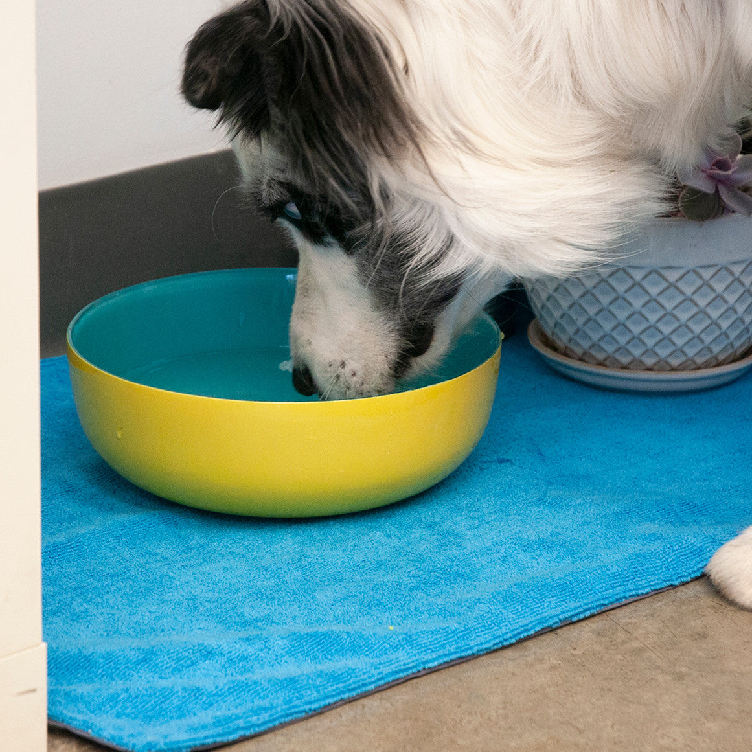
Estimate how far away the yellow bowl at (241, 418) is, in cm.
146.8
